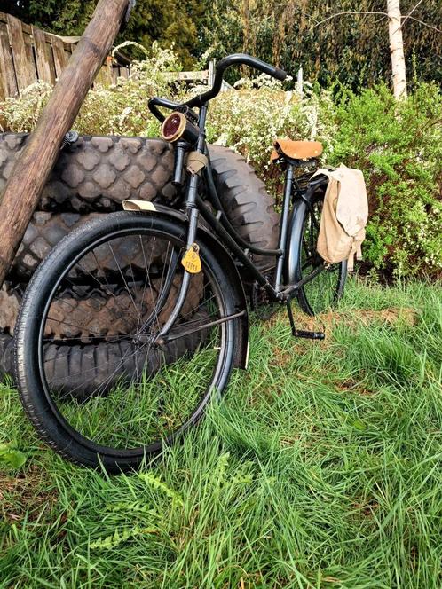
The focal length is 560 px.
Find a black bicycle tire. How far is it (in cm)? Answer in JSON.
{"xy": [32, 331], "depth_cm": 130.8}
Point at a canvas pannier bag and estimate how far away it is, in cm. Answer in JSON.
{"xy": [343, 215], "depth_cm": 215.8}
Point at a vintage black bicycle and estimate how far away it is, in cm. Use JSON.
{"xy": [165, 302], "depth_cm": 172.5}
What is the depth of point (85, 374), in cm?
170.9
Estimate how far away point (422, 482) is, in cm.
133.6
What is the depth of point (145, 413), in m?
1.643
